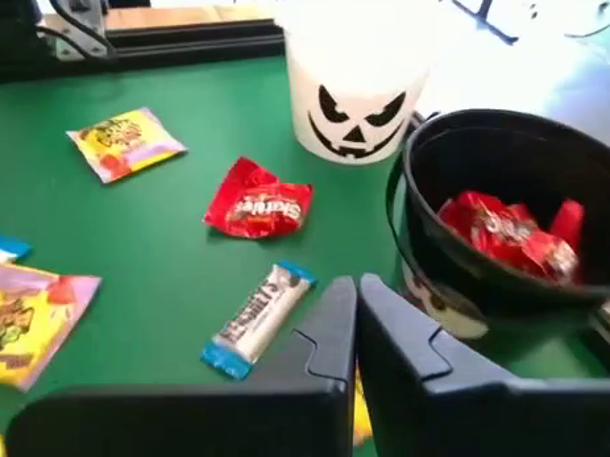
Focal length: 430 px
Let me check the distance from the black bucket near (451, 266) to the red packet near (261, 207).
0.173 m

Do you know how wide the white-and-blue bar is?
0.028 m

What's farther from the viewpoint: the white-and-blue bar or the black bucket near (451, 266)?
the white-and-blue bar

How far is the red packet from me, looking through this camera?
0.345 m

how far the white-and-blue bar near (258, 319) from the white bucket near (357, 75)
0.200 m

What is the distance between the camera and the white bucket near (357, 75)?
0.337 m

